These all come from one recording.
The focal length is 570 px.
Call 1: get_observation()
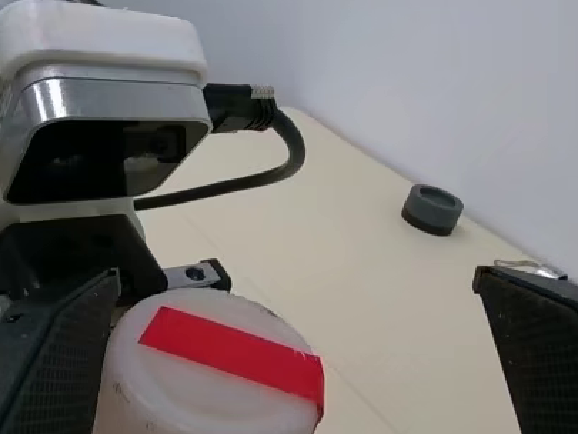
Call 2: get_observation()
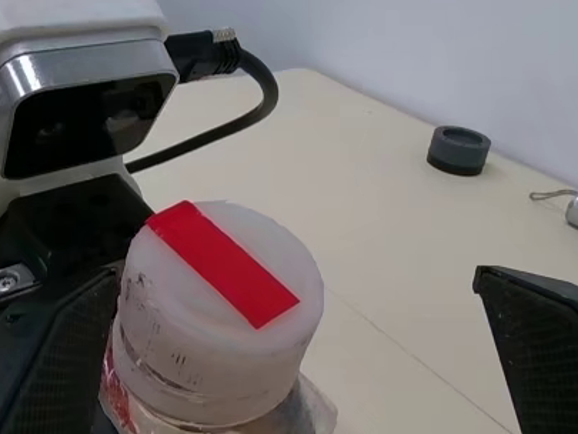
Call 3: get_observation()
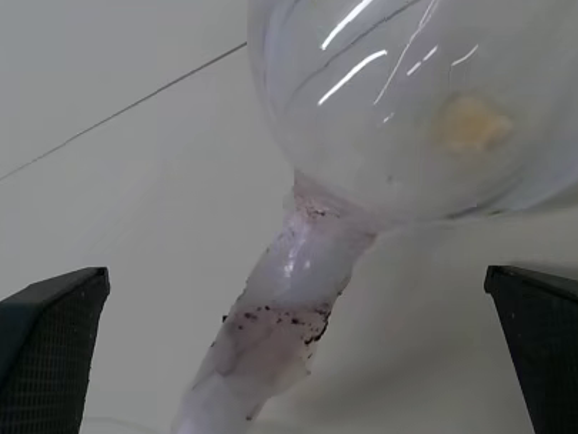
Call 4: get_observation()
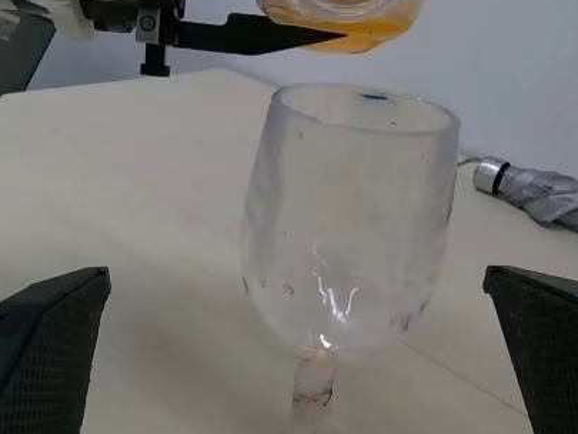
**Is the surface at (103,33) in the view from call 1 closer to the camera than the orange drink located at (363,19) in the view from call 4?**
Yep

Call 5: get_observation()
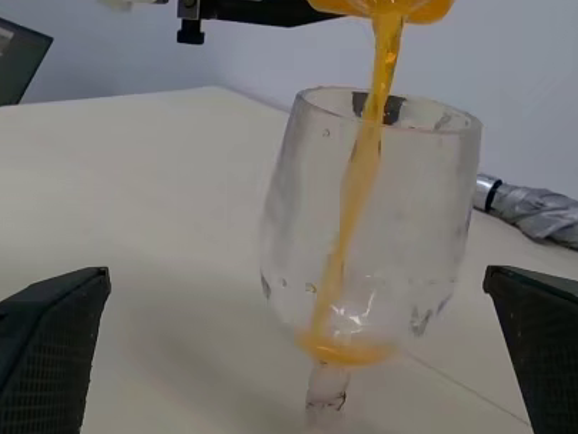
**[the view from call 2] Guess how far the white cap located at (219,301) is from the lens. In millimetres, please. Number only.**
105

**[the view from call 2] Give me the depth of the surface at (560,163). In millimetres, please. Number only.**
672

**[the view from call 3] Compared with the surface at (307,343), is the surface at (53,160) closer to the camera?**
Nope

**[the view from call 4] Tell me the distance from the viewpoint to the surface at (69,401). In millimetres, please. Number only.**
79

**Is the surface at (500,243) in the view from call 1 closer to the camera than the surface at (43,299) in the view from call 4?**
Nope

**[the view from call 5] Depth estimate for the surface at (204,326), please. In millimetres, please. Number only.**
345

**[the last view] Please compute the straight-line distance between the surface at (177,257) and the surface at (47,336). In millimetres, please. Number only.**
349

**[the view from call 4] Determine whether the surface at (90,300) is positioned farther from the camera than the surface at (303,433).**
Nope

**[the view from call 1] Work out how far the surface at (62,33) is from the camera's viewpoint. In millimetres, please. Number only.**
110

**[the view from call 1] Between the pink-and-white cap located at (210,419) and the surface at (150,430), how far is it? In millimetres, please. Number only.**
10

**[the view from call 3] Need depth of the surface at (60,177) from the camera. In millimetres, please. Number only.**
255

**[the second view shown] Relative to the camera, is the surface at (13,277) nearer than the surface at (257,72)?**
Yep

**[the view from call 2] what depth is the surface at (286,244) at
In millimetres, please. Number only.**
124

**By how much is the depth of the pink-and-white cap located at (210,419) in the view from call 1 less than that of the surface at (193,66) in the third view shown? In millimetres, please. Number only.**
115

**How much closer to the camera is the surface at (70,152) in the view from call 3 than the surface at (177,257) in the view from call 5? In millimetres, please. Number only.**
163

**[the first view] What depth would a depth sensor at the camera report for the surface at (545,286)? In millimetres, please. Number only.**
87

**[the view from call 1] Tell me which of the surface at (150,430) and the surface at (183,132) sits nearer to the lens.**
surface at (150,430)

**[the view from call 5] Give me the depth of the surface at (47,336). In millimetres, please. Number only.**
73

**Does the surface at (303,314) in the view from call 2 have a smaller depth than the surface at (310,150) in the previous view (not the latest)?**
Yep

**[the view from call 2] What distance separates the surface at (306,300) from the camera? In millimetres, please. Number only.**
112

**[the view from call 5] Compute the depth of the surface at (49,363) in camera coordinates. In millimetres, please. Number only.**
73

